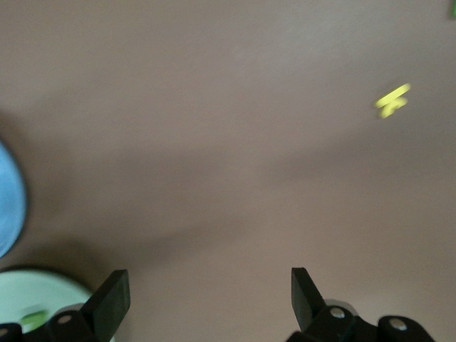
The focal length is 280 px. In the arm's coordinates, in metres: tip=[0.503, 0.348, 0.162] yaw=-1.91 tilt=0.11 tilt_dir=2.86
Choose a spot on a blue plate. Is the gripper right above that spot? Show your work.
Blue plate: pixel (13, 195)
Where the gripper would land: (217, 190)
Error right in the picture ≈ -0.236 m
Error up in the picture ≈ 0.001 m
Picture right, in the arm's axes = (cos(yaw), sin(yaw)) = (cos(-1.91), sin(-1.91)) = (-0.333, -0.943)
Picture up, in the arm's axes = (-sin(yaw), cos(yaw)) = (0.943, -0.333)
Move = error right × picture right + error up × picture up = -0.236 × (-0.333, -0.943) + 0.001 × (0.943, -0.333) = (0.080, 0.222) m
Target = tip + move = (0.503, 0.348) + (0.080, 0.222) = (0.583, 0.570) m
Distance to move = √(0.080² + 0.222²) = 0.236 m
Lined up (within 0.02 m)? 0.236 ≥ 0.02, so no
